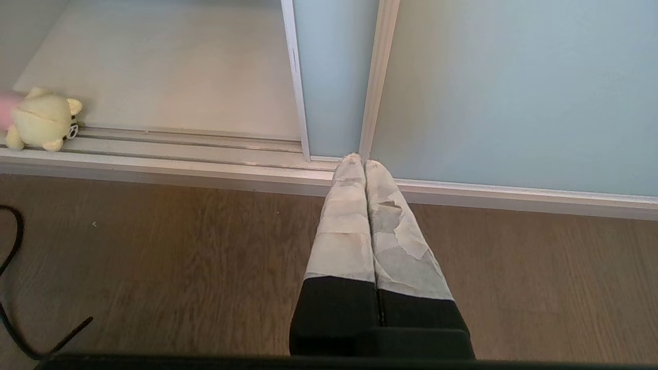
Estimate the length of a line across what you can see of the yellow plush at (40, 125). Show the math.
Actual span ≈ 11.9 cm
Edge pixels: (34, 145), (52, 93)
Span in pixels = √((52 − 34)² + (145 − 93)²) = 55 px
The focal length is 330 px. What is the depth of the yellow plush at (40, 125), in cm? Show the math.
Depth = focal length × actual span ÷ span in pixels = 330 × 11.9 ÷ 55 = 71.4 cm
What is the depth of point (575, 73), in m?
0.41
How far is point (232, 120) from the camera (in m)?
0.76
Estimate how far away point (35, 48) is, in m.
0.85
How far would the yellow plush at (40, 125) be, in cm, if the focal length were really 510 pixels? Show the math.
Depth = focal length × actual span ÷ span in pixels = 510 × 11.9 ÷ 55 = 110.3 cm
